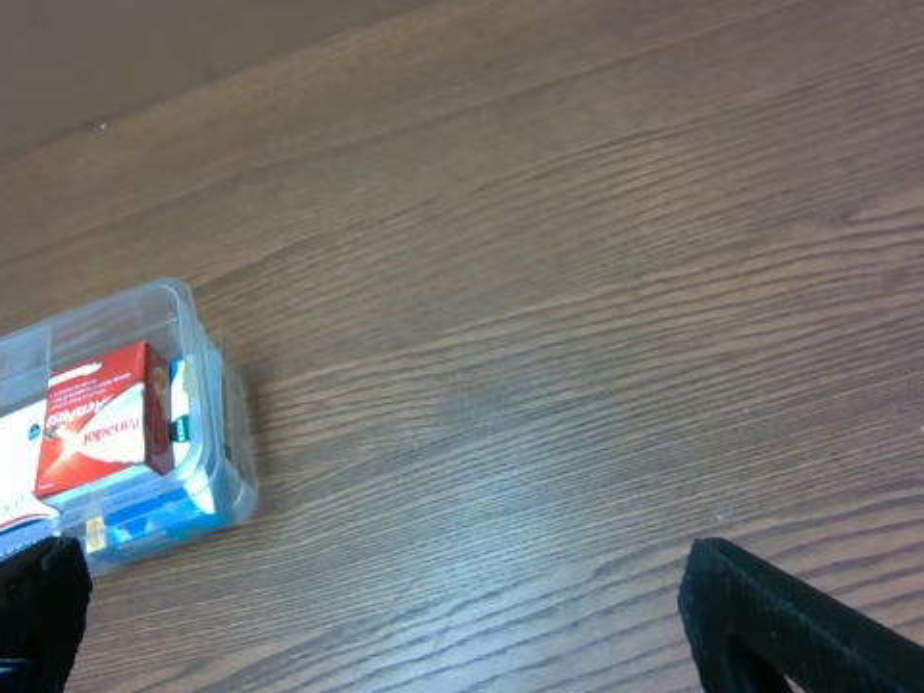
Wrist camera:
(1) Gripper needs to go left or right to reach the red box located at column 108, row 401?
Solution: left
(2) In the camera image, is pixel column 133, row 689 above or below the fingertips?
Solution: below
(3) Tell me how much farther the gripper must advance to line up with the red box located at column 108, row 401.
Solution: roughly 0.250m
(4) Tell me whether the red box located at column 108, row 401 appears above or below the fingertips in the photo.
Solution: above
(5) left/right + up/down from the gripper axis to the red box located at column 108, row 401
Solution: 0.160m left, then 0.114m down
